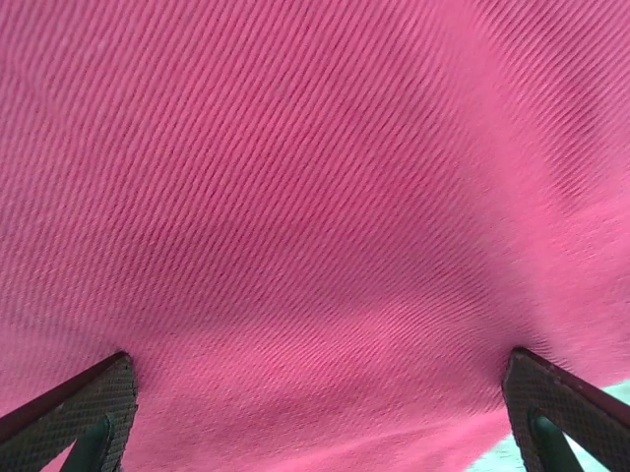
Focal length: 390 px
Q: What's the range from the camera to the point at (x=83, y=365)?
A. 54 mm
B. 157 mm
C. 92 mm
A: C
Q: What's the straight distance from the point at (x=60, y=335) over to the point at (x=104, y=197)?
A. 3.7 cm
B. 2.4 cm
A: A
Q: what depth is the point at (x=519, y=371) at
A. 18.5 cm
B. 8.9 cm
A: B
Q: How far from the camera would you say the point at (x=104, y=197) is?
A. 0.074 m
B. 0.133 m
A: A
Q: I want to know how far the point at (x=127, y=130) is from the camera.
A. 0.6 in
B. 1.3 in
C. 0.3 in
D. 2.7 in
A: D
